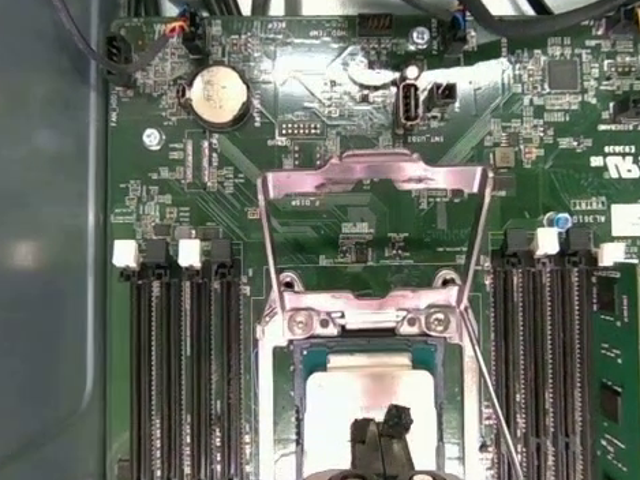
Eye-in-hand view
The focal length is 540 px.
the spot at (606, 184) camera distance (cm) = 19
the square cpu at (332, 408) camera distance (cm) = 18
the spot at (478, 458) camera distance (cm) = 19
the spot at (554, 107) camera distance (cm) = 19
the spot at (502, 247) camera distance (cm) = 18
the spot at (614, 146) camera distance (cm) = 19
